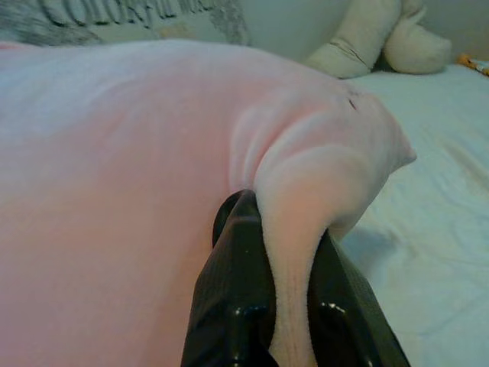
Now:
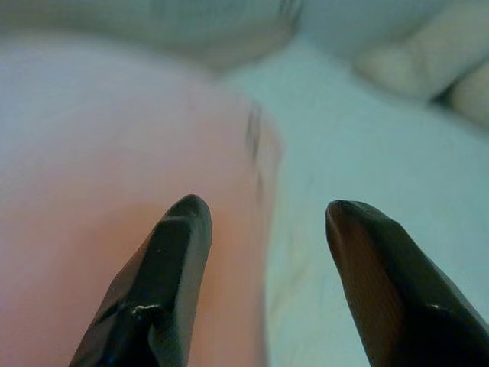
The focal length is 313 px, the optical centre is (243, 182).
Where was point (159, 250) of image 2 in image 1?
on the gripper
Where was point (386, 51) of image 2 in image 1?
[321, 51]
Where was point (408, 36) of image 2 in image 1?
[333, 34]
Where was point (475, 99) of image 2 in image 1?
[400, 56]
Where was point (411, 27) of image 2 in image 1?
[334, 27]
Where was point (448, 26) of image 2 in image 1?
[355, 17]
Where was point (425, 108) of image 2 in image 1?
[368, 77]
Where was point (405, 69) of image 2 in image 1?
[339, 58]
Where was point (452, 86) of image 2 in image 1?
[381, 54]
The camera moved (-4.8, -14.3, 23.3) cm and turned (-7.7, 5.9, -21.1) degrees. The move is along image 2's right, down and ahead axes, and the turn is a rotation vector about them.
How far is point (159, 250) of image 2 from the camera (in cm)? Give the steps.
Same point in image 1: it moves with the camera, so can't triangulate
Estimated depth: about 6.9 cm
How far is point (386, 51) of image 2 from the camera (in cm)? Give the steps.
Same point in image 1: (321, 51)
Lens distortion: small
With the camera's turn undone = (321, 51) rotated by (7.7, -5.9, 21.1) degrees = (342, 37)
Shift in x = 342 - 386 = -44 px
Pixels from centre = 342 - 243 = 99 px
Depth = (focal length * move right - pixels from centre * move ahead) / shift = (313 * (-4.8) - 99 * 23.3) / (-44) = (-1502.4 - 2306.7) / (-44) = -3809.1 / (-44) = 86.6 cm
